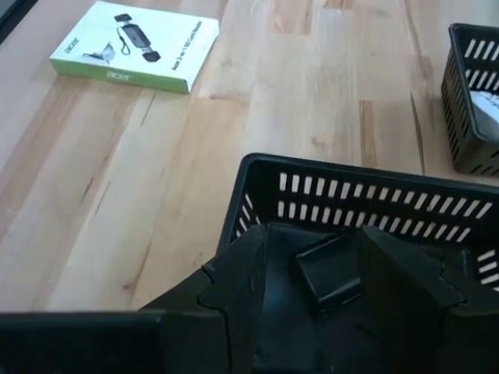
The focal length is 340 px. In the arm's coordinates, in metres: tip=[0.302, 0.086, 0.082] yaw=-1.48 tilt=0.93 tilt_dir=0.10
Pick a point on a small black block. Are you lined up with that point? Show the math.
Small black block: at (326, 276)
Spot straight below the gripper: (311, 303)
Gap right in the image ≈ 0.007 m
Gap up in the image ≈ 0.011 m
Image right, in the arm's axes = (cos(yaw), sin(yaw)) = (cos(-1.48), sin(-1.48)) = (0.091, -0.996)
Image up, in the arm's axes = (-sin(yaw), cos(yaw)) = (0.996, 0.091)
Move = gap right × image right + gap up × image up = 0.007 × (0.091, -0.996) + 0.011 × (0.996, 0.091) = (0.012, -0.006) m
Goal = tip + move = (0.302, 0.086) + (0.012, -0.006) = (0.314, 0.080) m
Length of the move = √(0.012² + (-0.006)²) = 0.013 m
Lined up (within 0.02 m)? 0.013 < 0.02, so yes
